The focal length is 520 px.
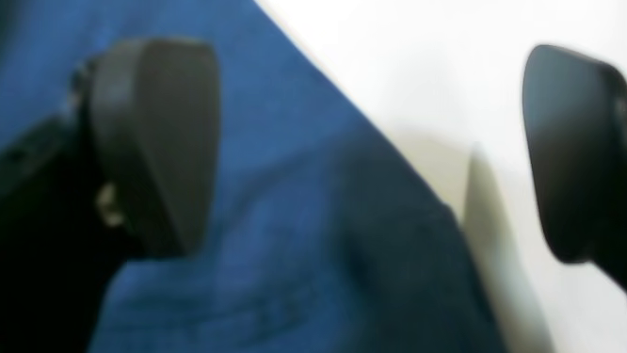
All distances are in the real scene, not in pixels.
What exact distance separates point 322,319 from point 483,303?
0.044 meters

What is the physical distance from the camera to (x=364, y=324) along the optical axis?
5.64 inches

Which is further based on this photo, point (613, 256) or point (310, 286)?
point (310, 286)

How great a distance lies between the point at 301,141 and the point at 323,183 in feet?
0.045

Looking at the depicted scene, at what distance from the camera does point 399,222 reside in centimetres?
14.3

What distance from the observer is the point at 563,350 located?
0.132 meters

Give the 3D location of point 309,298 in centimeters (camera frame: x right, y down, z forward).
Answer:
(-0.1, 3.3, 14.8)

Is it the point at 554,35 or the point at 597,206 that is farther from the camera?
the point at 554,35

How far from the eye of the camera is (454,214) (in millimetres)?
141

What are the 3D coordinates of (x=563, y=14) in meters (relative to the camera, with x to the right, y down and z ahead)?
(0.073, -0.047, 0.139)

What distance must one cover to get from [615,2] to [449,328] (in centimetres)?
10.3

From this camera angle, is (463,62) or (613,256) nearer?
(613,256)

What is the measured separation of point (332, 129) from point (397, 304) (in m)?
0.052

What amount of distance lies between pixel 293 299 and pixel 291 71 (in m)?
0.066

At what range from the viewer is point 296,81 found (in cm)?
15.5

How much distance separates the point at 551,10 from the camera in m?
0.140

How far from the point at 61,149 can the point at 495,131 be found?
108 millimetres

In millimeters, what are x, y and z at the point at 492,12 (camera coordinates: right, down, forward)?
(53, -48, 144)

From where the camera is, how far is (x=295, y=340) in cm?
14.9

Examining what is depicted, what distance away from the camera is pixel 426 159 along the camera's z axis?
0.144 m

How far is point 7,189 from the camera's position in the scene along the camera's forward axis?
0.224 feet
